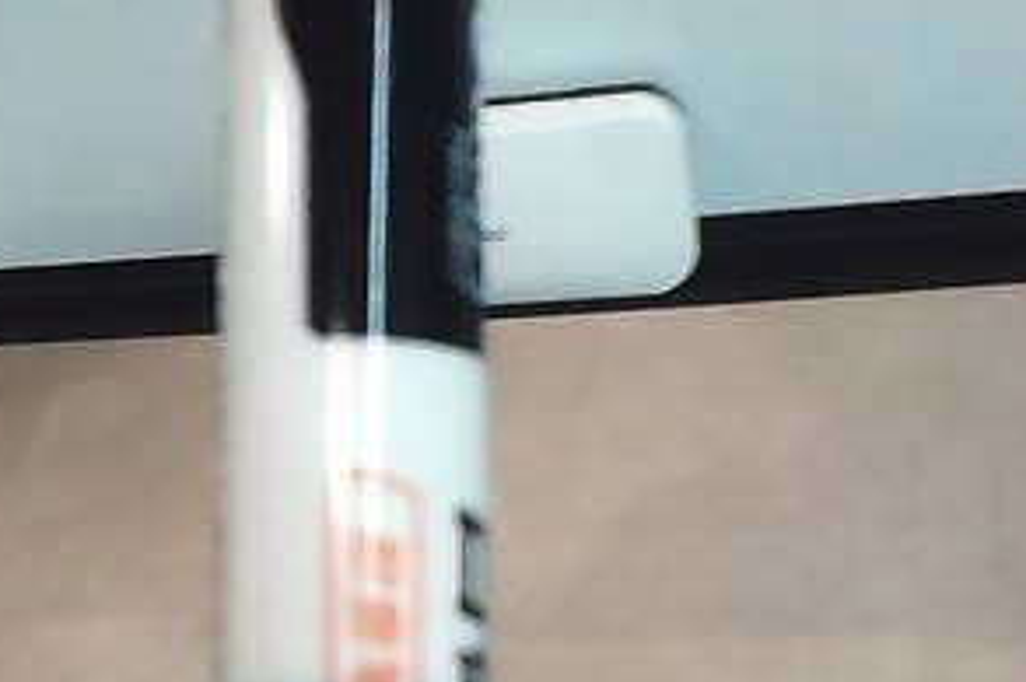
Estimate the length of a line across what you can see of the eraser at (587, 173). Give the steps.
Real size ~ 6.0 cm
Endpoints: (584, 89), (593, 298)
Apparent size = sqrt((593 - 584)**2 + (298 - 89)**2) = 209 px
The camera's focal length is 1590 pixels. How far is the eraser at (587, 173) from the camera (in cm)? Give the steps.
Depth = focal length * real size / apparent size = 1590 * 6.0 / 209 = 45.6 cm
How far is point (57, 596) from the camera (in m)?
1.51
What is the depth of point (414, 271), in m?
0.08
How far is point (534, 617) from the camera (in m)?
1.35
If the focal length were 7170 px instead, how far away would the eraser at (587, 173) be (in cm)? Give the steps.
Depth = focal length * real size / apparent size = 7170 * 6.0 / 209 = 205.8 cm
